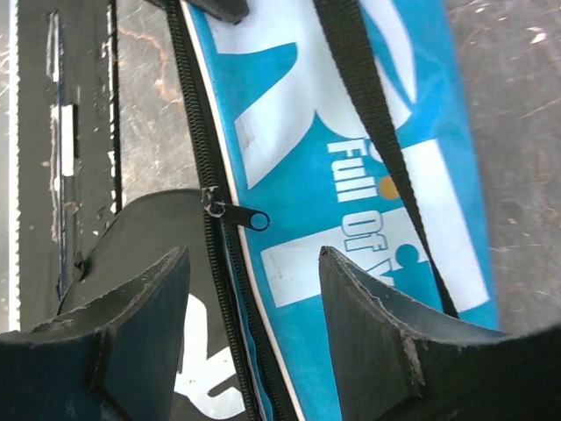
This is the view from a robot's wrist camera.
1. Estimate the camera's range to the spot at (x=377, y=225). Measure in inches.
Maybe 7.2 in.
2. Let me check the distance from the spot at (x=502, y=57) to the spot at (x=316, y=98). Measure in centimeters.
16.6 cm or so.
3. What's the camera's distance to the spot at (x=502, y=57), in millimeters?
264 mm from the camera.
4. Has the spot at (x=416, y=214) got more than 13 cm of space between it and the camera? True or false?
true
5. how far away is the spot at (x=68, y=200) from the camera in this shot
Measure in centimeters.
34.5 cm from the camera.
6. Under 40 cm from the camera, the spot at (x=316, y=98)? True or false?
true
